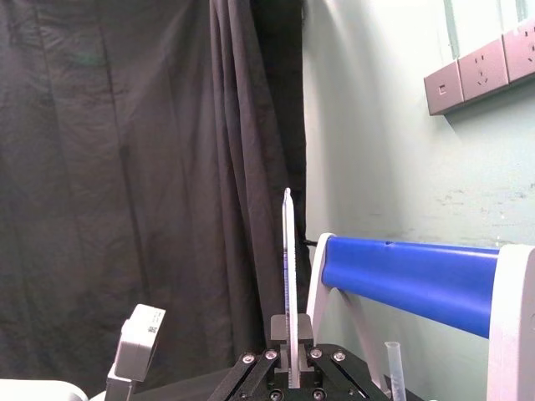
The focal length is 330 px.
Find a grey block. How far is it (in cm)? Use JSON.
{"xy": [138, 335], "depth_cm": 23.4}
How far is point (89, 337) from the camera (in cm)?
108.4
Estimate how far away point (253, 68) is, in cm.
91.8
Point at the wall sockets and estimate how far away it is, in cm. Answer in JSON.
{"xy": [484, 70], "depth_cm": 58.6}
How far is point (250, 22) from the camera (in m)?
0.930
